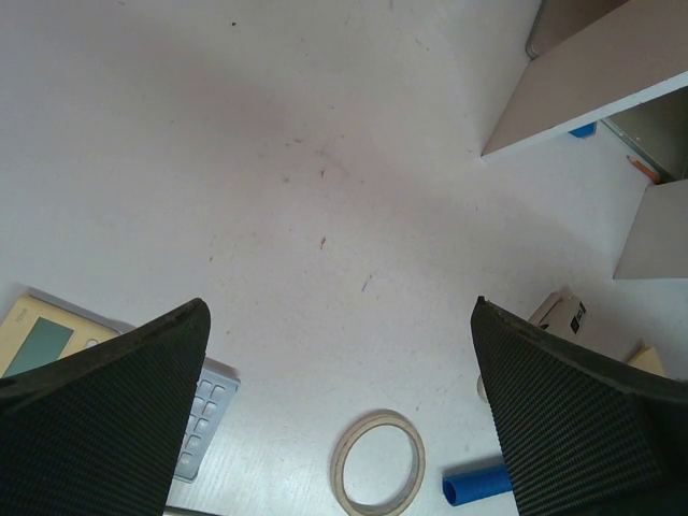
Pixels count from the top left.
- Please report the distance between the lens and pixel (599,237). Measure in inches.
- 20.6 inches
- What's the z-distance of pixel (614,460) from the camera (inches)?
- 2.9 inches
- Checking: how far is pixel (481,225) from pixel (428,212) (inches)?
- 2.7 inches
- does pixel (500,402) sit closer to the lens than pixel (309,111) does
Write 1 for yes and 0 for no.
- 1
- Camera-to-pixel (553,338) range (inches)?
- 4.2 inches
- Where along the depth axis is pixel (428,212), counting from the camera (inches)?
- 16.7 inches
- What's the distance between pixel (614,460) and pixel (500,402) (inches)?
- 2.0 inches
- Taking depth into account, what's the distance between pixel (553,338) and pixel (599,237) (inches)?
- 19.5 inches
